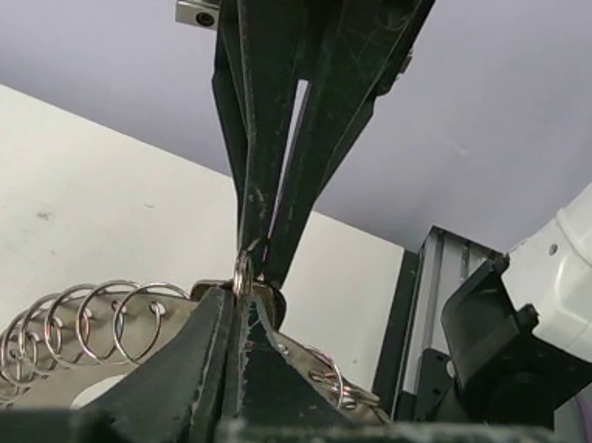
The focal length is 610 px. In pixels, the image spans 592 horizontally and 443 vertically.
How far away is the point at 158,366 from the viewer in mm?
93

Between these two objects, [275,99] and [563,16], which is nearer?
[275,99]

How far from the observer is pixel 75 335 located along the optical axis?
16.3 centimetres

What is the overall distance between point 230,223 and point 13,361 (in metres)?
0.427

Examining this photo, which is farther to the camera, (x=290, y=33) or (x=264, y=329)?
(x=290, y=33)

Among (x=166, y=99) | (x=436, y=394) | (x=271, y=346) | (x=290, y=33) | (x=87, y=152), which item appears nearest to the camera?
(x=271, y=346)

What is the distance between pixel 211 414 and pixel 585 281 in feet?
0.969

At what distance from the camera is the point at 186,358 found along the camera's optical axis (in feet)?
0.319

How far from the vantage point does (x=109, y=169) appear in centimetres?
61.7

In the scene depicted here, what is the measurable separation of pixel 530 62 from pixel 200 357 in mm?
573

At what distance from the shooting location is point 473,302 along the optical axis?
0.380 meters

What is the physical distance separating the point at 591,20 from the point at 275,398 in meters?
0.585

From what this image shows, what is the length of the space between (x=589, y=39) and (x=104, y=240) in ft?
1.547

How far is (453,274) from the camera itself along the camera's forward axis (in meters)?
0.645

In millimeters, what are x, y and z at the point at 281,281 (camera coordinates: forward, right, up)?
(171, -4, -17)

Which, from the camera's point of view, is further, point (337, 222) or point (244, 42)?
point (337, 222)

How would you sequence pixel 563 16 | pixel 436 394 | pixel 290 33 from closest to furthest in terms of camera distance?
pixel 290 33 < pixel 436 394 < pixel 563 16

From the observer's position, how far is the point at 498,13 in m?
0.578

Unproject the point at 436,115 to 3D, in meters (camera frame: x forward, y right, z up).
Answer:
(0.638, 0.143, 0.109)

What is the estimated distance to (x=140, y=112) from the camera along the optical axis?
725 millimetres

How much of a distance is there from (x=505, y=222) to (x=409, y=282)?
14.3cm

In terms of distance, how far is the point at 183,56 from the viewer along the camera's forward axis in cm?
67.8

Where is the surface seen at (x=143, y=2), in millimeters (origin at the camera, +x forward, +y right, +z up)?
(659, -167, 239)
